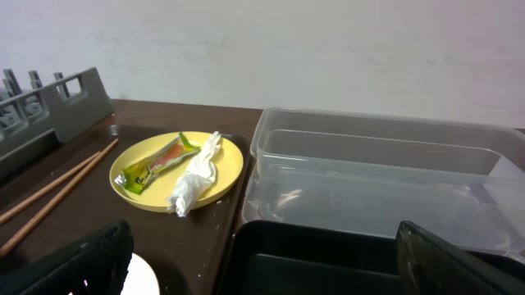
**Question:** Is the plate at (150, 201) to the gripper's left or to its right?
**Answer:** left

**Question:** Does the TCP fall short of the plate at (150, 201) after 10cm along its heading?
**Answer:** yep

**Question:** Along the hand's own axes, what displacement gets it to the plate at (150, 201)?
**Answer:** 14.2cm to the left, 13.4cm down, 20.7cm forward

